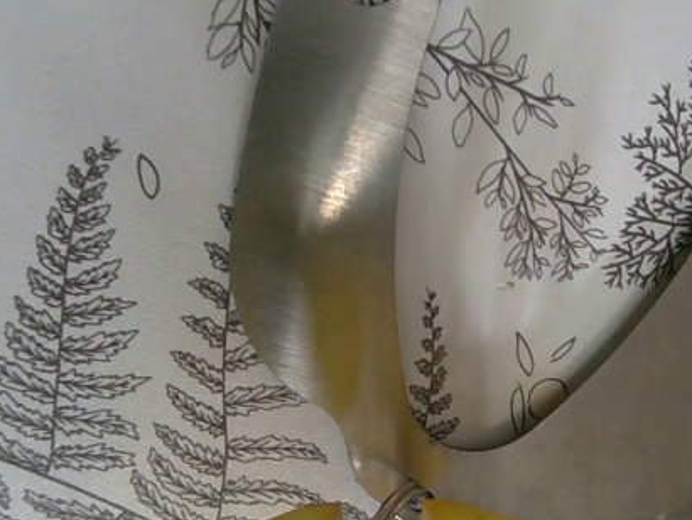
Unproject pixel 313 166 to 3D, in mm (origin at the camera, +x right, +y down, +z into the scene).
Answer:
(-4, -12, 84)

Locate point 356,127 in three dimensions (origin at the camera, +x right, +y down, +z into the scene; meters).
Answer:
(0.001, -0.017, 0.084)

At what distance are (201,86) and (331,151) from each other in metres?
0.017

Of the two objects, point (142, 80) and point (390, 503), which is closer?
point (142, 80)

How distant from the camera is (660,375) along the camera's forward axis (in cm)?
10.6

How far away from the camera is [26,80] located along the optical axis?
0.246 ft

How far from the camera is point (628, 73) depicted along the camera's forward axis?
0.297 ft

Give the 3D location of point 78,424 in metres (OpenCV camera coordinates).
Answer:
(-0.035, 0.022, 0.087)

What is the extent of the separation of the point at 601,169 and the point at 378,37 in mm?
38

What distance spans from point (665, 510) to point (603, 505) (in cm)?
1.4

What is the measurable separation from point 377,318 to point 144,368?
1.25 inches

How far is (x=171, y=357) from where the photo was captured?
8.7cm

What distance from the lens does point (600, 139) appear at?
0.303 ft

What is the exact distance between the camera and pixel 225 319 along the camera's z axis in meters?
0.088

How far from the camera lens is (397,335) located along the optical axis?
93 millimetres

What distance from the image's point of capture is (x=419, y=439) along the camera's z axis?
99mm

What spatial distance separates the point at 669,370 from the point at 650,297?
0.014 metres

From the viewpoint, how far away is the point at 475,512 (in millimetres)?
83
